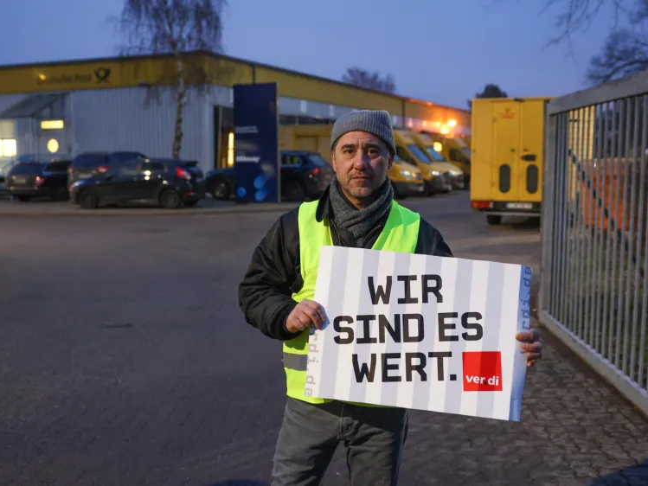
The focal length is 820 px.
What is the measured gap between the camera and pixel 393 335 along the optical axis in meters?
2.78

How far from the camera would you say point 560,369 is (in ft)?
22.1

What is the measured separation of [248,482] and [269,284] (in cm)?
192

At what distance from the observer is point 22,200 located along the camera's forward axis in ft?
106

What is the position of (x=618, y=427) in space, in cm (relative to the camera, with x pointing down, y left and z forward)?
(120, -191, 528)

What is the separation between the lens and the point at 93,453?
193 inches

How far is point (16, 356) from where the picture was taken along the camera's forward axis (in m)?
7.35

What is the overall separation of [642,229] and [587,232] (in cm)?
128

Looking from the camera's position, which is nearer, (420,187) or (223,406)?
(223,406)

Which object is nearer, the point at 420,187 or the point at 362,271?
the point at 362,271

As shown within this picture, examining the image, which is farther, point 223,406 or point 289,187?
point 289,187

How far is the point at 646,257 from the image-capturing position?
543cm

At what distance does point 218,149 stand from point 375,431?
121 feet

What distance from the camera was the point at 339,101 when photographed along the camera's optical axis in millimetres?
49086

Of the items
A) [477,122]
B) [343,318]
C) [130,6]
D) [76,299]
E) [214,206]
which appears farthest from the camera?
[130,6]

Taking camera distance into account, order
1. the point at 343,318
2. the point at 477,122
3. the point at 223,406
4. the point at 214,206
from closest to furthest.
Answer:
the point at 343,318, the point at 223,406, the point at 477,122, the point at 214,206

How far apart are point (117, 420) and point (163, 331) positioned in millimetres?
2927

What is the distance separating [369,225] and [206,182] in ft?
94.3

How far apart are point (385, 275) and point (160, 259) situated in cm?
1167

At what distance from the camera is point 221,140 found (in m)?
39.2

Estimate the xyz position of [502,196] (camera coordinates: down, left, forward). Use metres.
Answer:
(-1.07, -4.13, 18.89)

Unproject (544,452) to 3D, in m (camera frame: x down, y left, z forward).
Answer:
(1.25, -1.31, 4.85)

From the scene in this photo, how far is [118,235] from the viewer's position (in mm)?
17942
